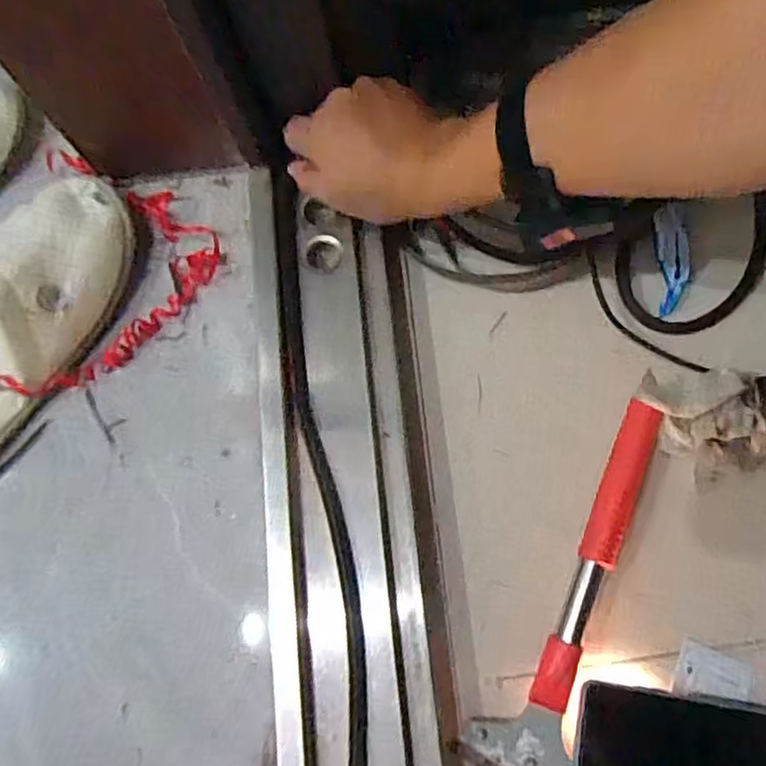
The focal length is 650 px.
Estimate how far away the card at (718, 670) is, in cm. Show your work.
Endpoints: (674, 667), (754, 683)
Physical size ~ 5.9 cm
Apparent size = sqrt((754 - 674)**2 + (683 - 667)**2) = 82 px
Distance = focal length * physical size / apparent size = 650 * 5.9 / 82 = 46.8 cm
